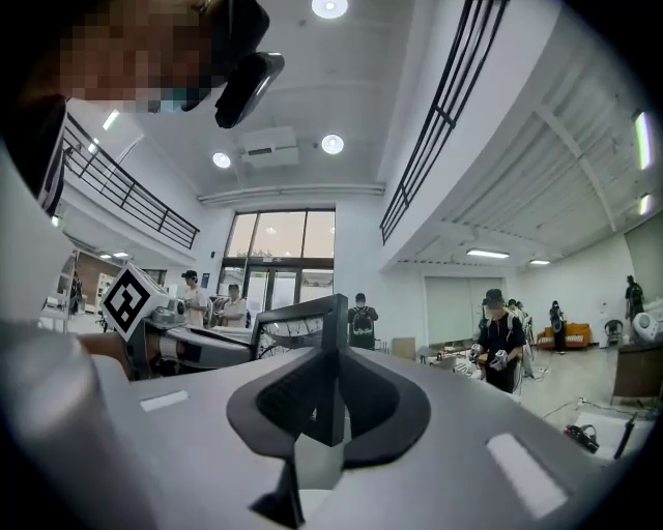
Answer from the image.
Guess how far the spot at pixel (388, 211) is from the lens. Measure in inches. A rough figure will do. 137
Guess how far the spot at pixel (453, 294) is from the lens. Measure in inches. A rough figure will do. 145
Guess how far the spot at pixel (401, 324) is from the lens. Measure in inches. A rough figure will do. 136
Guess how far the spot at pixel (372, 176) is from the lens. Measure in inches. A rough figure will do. 167
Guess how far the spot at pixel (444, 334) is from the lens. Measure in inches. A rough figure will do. 134
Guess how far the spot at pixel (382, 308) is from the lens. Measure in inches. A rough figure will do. 141
